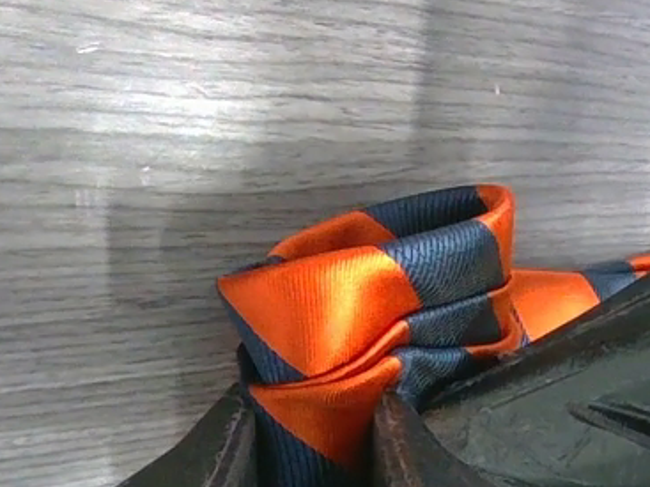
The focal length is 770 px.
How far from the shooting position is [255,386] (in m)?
0.124

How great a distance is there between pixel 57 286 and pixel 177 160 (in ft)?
0.102

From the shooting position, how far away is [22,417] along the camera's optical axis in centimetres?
13.4

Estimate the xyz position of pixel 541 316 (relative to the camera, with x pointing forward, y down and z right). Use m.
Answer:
(0.182, 0.017, 0.052)

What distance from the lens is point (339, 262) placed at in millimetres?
121

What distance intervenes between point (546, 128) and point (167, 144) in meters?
0.097

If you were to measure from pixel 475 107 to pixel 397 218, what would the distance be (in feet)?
0.157

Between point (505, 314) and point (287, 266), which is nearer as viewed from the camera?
point (287, 266)

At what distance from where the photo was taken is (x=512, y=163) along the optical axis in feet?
0.609

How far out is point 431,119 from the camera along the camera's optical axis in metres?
0.170

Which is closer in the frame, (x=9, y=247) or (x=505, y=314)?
(x=9, y=247)

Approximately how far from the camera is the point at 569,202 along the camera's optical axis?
199mm

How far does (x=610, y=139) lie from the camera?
0.203 m

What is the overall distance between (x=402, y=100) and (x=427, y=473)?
0.092 meters

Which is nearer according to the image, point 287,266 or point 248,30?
point 287,266

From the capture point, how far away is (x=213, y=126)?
14.3cm

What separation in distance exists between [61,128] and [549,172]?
0.390 feet

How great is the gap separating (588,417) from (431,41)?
83mm

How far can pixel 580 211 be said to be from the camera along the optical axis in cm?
20.2

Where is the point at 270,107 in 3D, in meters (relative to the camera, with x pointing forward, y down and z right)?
(0.149, -0.026, -0.010)

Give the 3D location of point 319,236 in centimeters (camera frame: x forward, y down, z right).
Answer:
(13.7, -0.1, -0.1)
